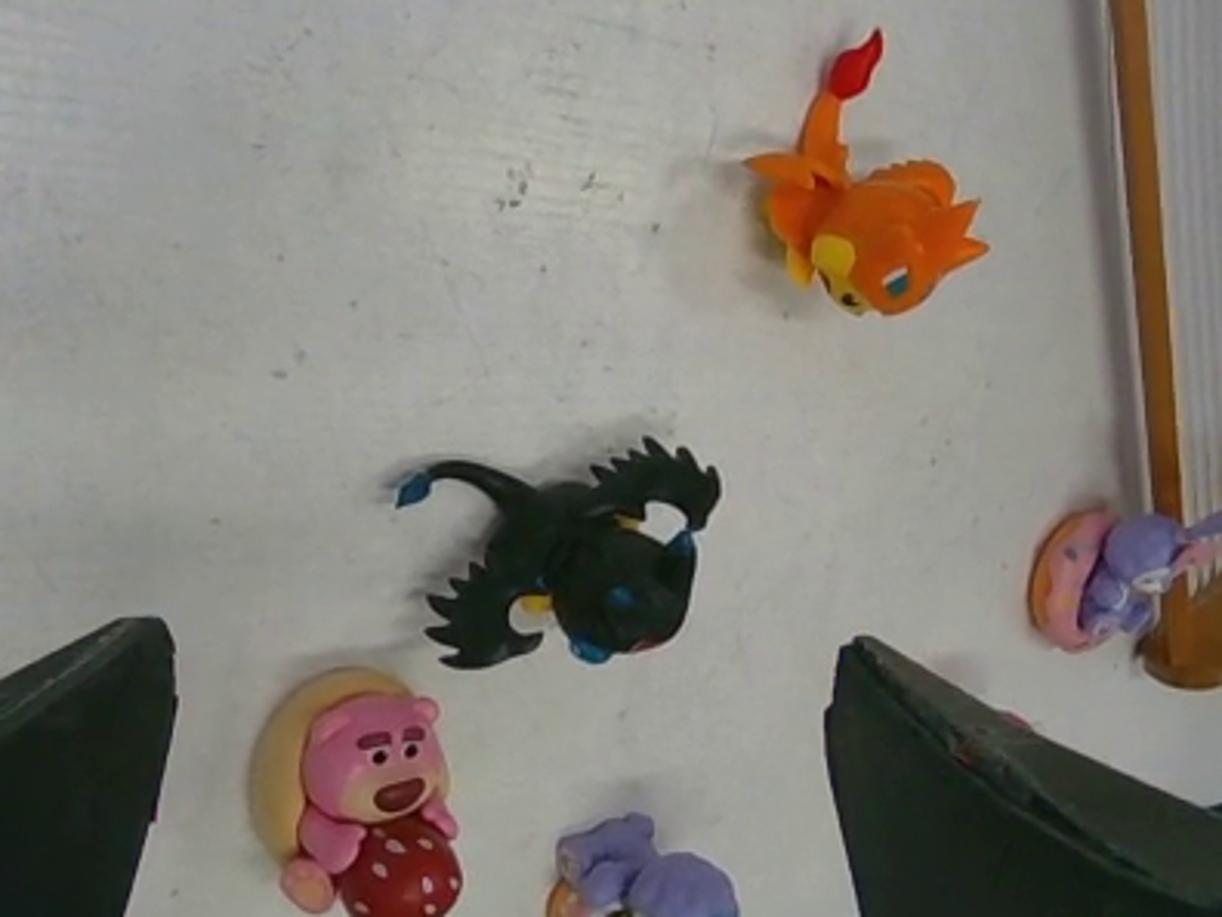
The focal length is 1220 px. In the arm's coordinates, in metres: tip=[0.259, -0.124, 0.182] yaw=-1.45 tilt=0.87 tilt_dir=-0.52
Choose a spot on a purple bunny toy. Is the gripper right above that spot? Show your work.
Purple bunny toy: at (677, 896)
Spot straight below the gripper: (110, 457)
Offset right in the picture ≈ 0.145 m
Offset up in the picture ≈ -0.142 m
Picture right, in the arm's axes = (cos(yaw), sin(yaw)) = (cos(-1.45), sin(-1.45)) = (0.121, -0.993)
Picture up, in the arm's axes = (-sin(yaw), cos(yaw)) = (0.993, 0.121)
Move = offset right × picture right + offset up × picture up = 0.145 × (0.121, -0.993) + (-0.142) × (0.993, 0.121) = (-0.123, -0.161) m
Target = tip + move = (0.259, -0.124) + (-0.123, -0.161) = (0.136, -0.285) m
Length of the move = √((-0.123)² + (-0.161)²) = 0.203 m
Lined up (within 0.02 m)? 0.203 ≥ 0.02, so no
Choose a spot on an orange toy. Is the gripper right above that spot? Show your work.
Orange toy: at (884, 239)
Spot straight below the gripper: (110, 457)
Offset right in the picture ≈ 0.202 m
Offset up in the picture ≈ 0.051 m
Picture right, in the arm's axes = (cos(yaw), sin(yaw)) = (cos(-1.45), sin(-1.45)) = (0.121, -0.993)
Picture up, in the arm's axes = (-sin(yaw), cos(yaw)) = (0.993, 0.121)
Move = offset right × picture right + offset up × picture up = 0.202 × (0.121, -0.993) + 0.051 × (0.993, 0.121) = (0.075, -0.194) m
Target = tip + move = (0.259, -0.124) + (0.075, -0.194) = (0.334, -0.318) m
Length of the move = √(0.075² + (-0.194)²) = 0.208 m
Lined up (within 0.02 m)? 0.208 ≥ 0.02, so no
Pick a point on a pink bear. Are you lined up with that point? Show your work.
Pink bear: at (374, 764)
Spot straight below the gripper: (110, 457)
Offset right in the picture ≈ 0.051 m
Offset up in the picture ≈ -0.079 m
Picture right, in the arm's axes = (cos(yaw), sin(yaw)) = (cos(-1.45), sin(-1.45)) = (0.121, -0.993)
Picture up, in the arm's axes = (-sin(yaw), cos(yaw)) = (0.993, 0.121)
Move = offset right × picture right + offset up × picture up = 0.051 × (0.121, -0.993) + (-0.079) × (0.993, 0.121) = (-0.072, -0.060) m
Target = tip + move = (0.259, -0.124) + (-0.072, -0.060) = (0.187, -0.184) m
Length of the move = √((-0.072)² + (-0.060)²) = 0.094 m
Lined up (within 0.02 m)? 0.094 ≥ 0.02, so no
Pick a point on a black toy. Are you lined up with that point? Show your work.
Black toy: at (566, 551)
Spot straight below the gripper: (110, 457)
Offset right in the picture ≈ 0.109 m
Offset up in the picture ≈ -0.031 m
Picture right, in the arm's axes = (cos(yaw), sin(yaw)) = (cos(-1.45), sin(-1.45)) = (0.121, -0.993)
Picture up, in the arm's axes = (-sin(yaw), cos(yaw)) = (0.993, 0.121)
Move = offset right × picture right + offset up × picture up = 0.109 × (0.121, -0.993) + (-0.031) × (0.993, 0.121) = (-0.018, -0.112) m
Target = tip + move = (0.259, -0.124) + (-0.018, -0.112) = (0.241, -0.236) m
Length of the move = √((-0.018)² + (-0.112)²) = 0.113 m
Lined up (within 0.02 m)? 0.113 ≥ 0.02, so no
